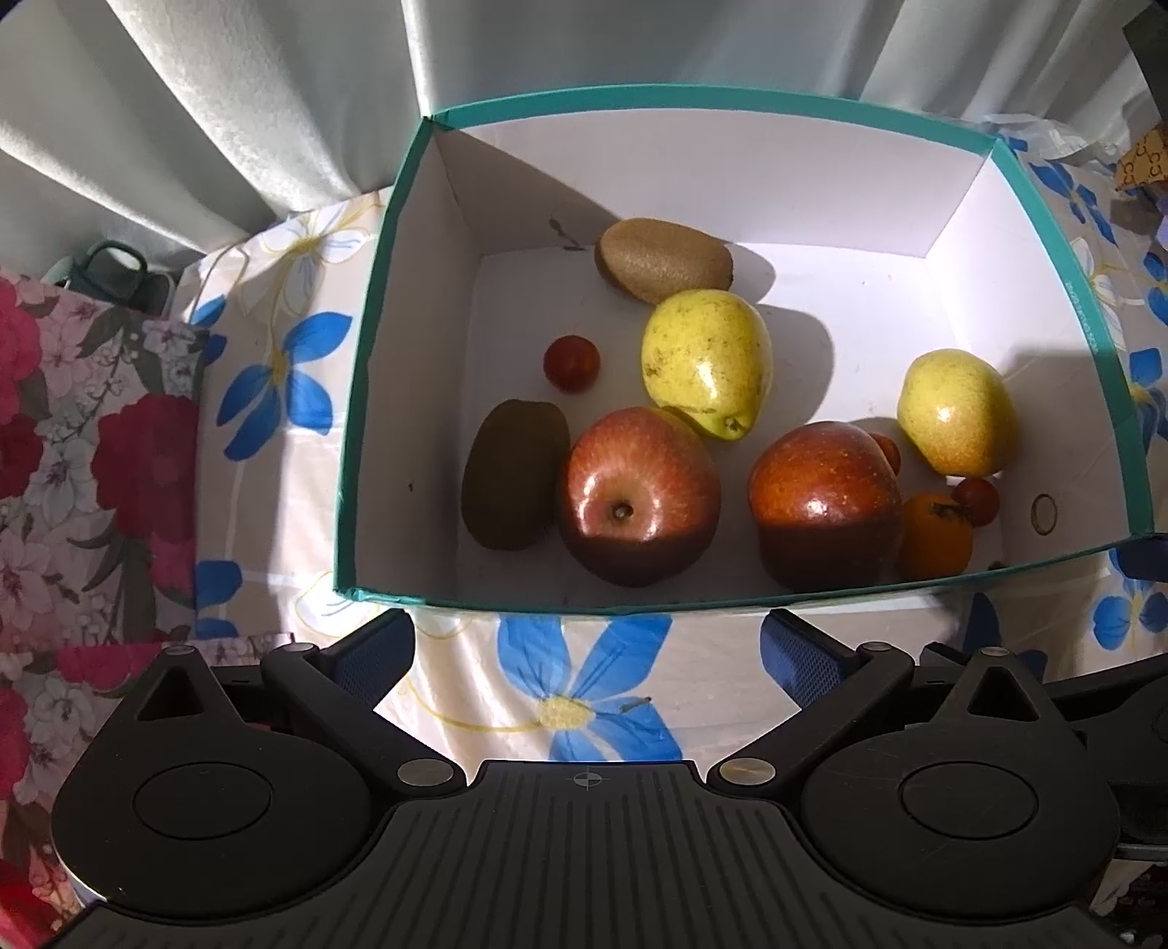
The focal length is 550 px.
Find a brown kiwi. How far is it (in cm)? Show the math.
Position in the image: (520, 446)
Edges: (496, 549), (530, 401)
Size in pixels = sqrt((530 - 496)^2 + (549 - 401)^2) = 152 px
Real size: about 6.5 cm
Depth = focal length * real size / size in pixels = 550 * 6.5 / 152 = 23.5 cm
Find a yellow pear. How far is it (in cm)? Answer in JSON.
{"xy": [707, 367], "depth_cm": 20.3}
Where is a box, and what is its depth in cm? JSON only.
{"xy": [882, 235], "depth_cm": 26.2}
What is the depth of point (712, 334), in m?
0.202
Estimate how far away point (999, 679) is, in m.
0.072
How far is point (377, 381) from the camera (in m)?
0.173
